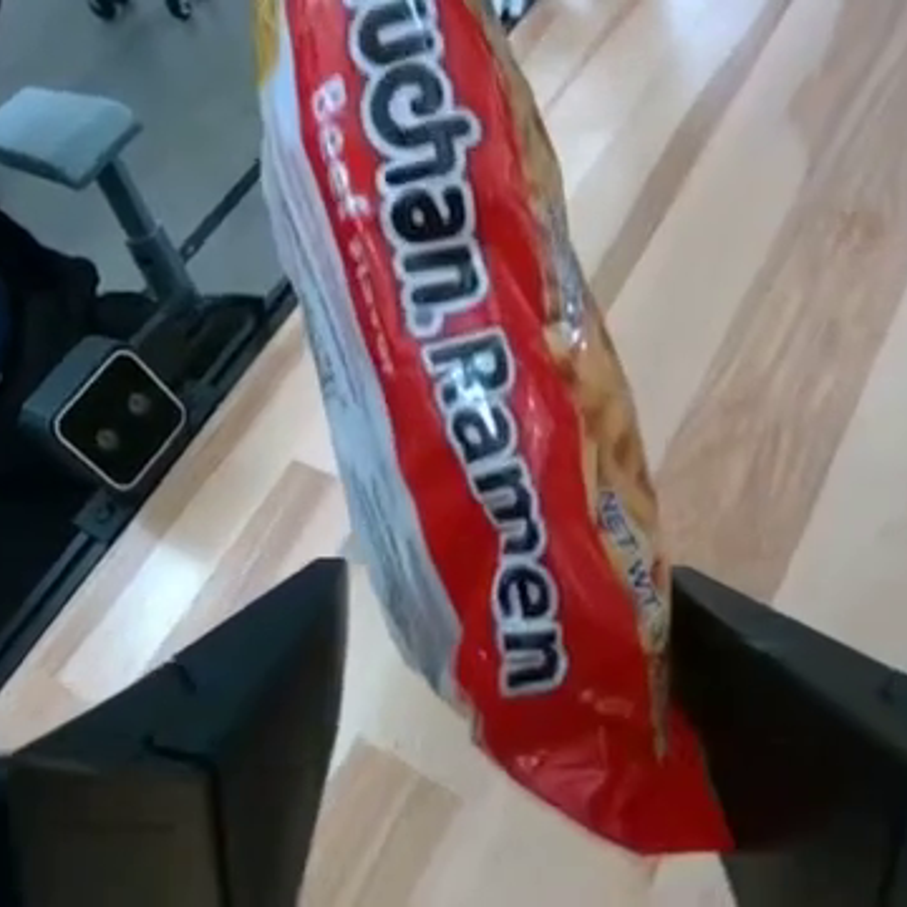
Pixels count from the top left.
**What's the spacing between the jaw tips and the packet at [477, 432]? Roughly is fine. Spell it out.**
four centimetres

